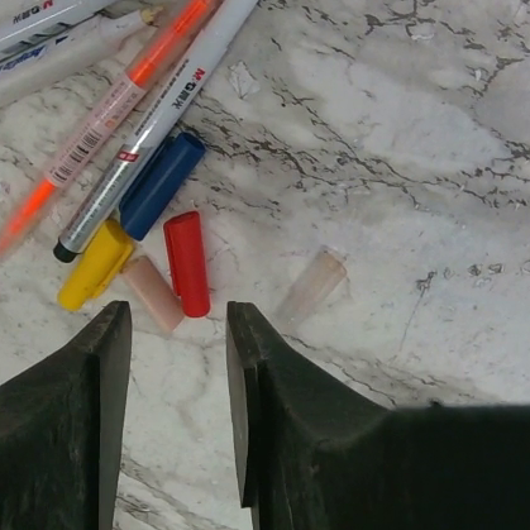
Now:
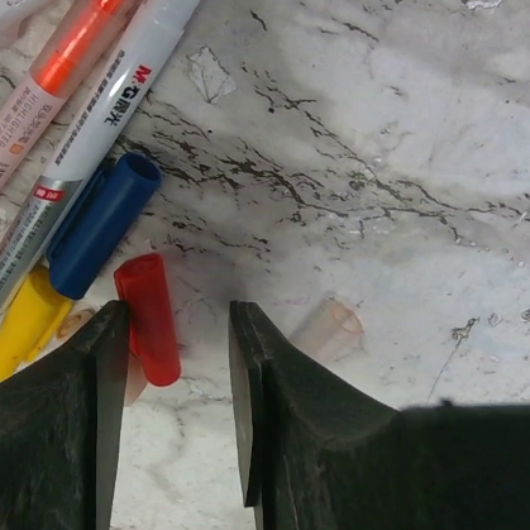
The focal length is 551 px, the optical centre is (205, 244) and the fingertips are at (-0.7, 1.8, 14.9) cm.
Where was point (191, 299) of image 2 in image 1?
[221, 249]
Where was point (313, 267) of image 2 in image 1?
[311, 225]
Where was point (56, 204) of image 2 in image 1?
[132, 164]
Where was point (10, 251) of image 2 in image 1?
[95, 199]
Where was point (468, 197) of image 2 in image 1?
[422, 173]
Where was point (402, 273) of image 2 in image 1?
[377, 232]
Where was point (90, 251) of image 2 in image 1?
[149, 205]
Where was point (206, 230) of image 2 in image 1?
[235, 193]
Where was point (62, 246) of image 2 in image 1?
[130, 201]
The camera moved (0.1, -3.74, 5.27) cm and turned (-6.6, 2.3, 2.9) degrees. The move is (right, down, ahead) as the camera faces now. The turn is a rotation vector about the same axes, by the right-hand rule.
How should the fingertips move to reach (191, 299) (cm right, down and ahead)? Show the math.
Match in image 1: (221, 249)
Lens distortion: small
Corrected for the turn = (221, 249) rotated by (6.6, -2.3, -2.9) degrees = (198, 185)
Shift in y = 185 - 299 = -114 px
Pixels from centre = 185 - 244 = -59 px
Depth = (focal length × move down - pixels from centre × move ahead) / shift = (551 × (-3.74) - (-59) × 5.27) / (-114) = (-2060.74 - (-310.93)) / (-114) = -1749.81 / (-114) = 15.3 cm
Right of the camera = (x - centre x) × depth / focal length = (191 - 205) × 15.3 / 551 = -0.4 cm
Down from the camera = (y - centre y) × depth / focal length = (299 - 244) × 15.3 / 551 = 1.5 cm
Offset = (right, down, depth) - fingertips = (-0.4, 1.5, 15.3) - (-0.7, 1.8, 14.9) = (0.3, -0.3, 0.4) cm
Is that point where the fingertips would close? maybe
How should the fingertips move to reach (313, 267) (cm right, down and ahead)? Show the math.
Match in image 1: (311, 225)
Lens distortion: small
Corrected for the turn = (311, 225) rotated by (6.6, -2.3, -2.9) degrees = (287, 156)
Shift in y = 156 - 267 = -111 px
Pixels from centre = 156 - 244 = -88 px
Depth = (focal length × move down - pixels from centre × move ahead) / shift = (551 × (-3.74) - (-88) × 5.27) / (-111) = (-2060.74 - (-463.76)) / (-111) = -1596.98 / (-111) = 14.4 cm
Right of the camera = (x - centre x) × depth / focal length = (313 - 205) × 14.4 / 551 = 2.8 cm
Down from the camera = (y - centre y) × depth / focal length = (267 - 244) × 14.4 / 551 = 0.6 cm
Offset = (right, down, depth) - fingertips = (2.8, 0.6, 14.4) - (-0.7, 1.8, 14.9) = (3.5, -1.2, -0.5) cm
Is that point where the fingertips would close? maybe
